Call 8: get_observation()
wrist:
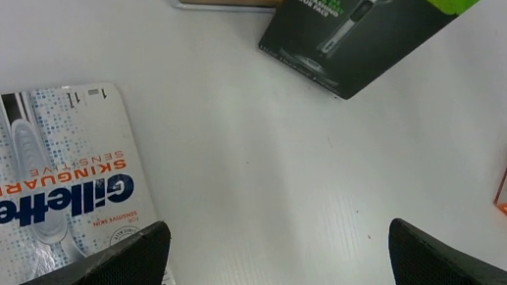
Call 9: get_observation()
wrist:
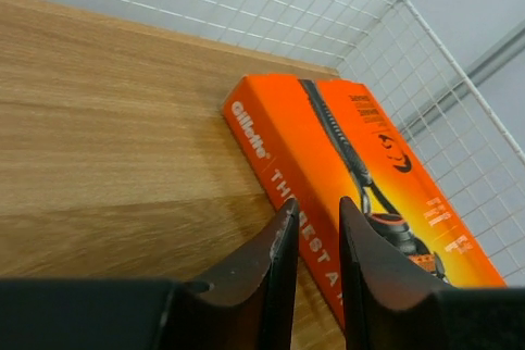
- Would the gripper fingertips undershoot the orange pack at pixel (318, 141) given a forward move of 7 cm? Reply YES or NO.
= NO.
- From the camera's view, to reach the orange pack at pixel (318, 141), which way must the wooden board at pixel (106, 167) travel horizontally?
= right
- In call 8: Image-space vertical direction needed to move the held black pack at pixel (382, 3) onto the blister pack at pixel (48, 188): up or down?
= down
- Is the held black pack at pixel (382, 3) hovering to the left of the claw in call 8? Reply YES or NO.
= NO.
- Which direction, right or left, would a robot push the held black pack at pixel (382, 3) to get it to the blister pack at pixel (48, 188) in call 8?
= left
